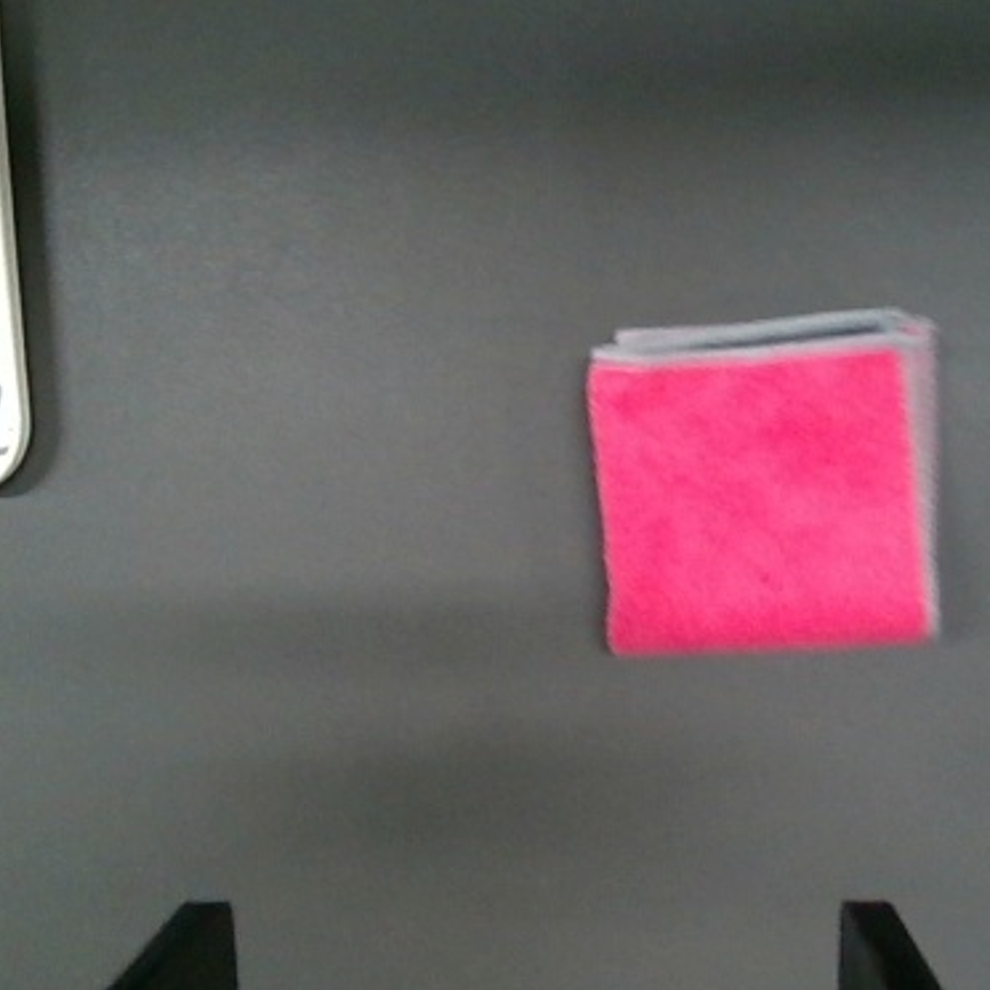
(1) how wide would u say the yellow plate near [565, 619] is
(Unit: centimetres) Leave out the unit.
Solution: Not found.
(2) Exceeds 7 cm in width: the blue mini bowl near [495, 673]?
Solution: No blue mini bowl visible.
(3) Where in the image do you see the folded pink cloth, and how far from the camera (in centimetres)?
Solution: [767, 496], 37.7 cm
